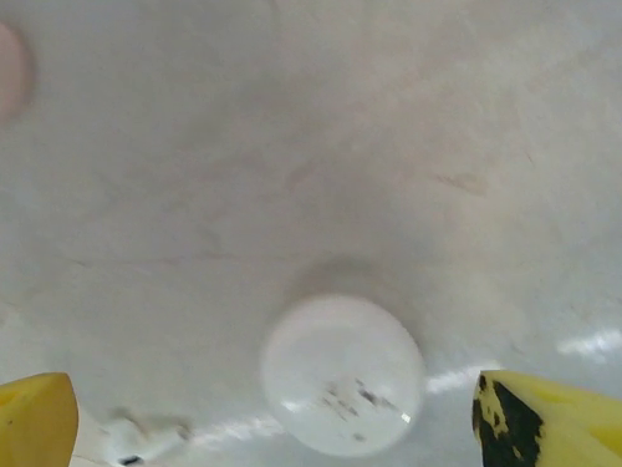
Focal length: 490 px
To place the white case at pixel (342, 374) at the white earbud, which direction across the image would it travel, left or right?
left
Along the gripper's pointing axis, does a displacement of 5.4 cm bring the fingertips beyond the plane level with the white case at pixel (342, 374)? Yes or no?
yes
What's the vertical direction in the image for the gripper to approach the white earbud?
down
